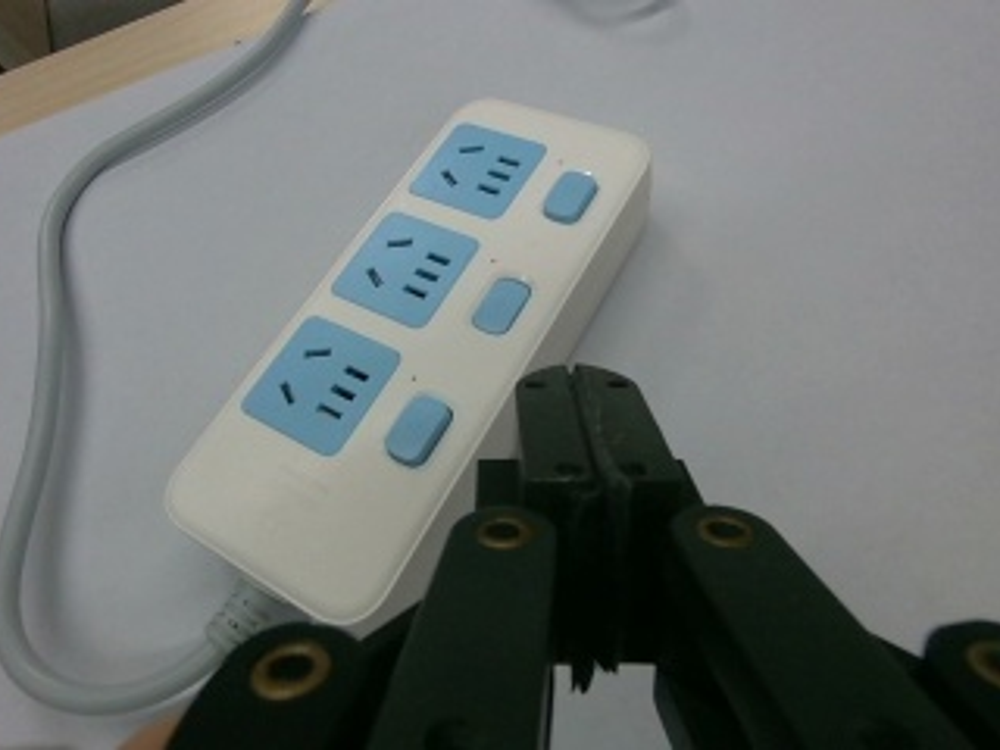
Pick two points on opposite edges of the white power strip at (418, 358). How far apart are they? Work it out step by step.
Real size ~ 16.4 cm
Endpoints: (256, 582), (587, 127)
Apparent size = sqrt((587 - 256)**2 + (582 - 127)**2) = 563 px
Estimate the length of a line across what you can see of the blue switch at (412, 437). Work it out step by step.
Real size ~ 1.8 cm
Endpoints: (398, 461), (436, 400)
Apparent size = sqrt((436 - 398)**2 + (461 - 400)**2) = 72 px
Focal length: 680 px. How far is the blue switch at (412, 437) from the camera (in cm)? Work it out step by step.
Depth = focal length * real size / apparent size = 680 * 1.8 / 72 = 17.0 cm
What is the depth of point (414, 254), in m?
0.20
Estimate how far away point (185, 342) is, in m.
0.24
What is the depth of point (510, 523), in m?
0.07
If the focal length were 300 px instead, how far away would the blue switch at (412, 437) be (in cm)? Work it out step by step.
Depth = focal length * real size / apparent size = 300 * 1.8 / 72 = 7.5 cm
